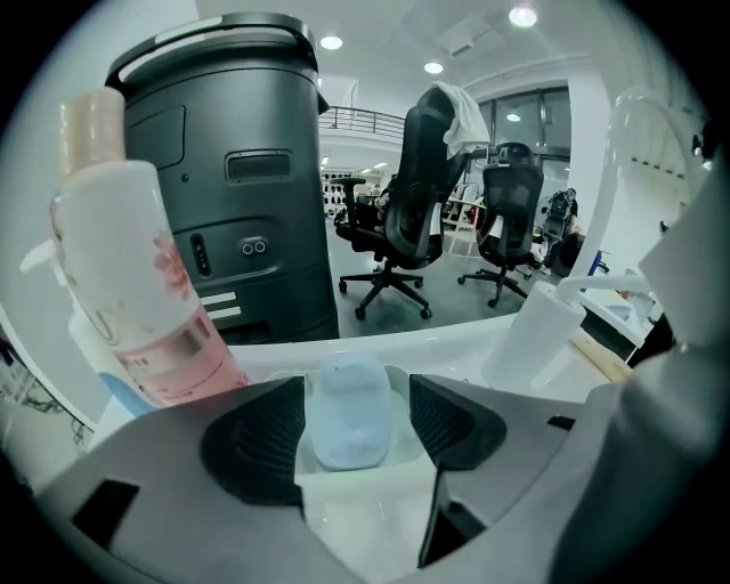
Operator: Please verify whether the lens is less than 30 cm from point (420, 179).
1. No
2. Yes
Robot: 1. No
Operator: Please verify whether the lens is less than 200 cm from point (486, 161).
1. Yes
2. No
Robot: 2. No
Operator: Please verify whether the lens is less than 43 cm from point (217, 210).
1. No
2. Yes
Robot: 2. Yes
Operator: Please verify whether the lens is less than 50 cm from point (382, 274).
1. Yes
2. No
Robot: 2. No
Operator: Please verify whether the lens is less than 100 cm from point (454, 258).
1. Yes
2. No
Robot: 2. No
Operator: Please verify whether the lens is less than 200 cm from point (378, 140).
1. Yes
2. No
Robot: 2. No
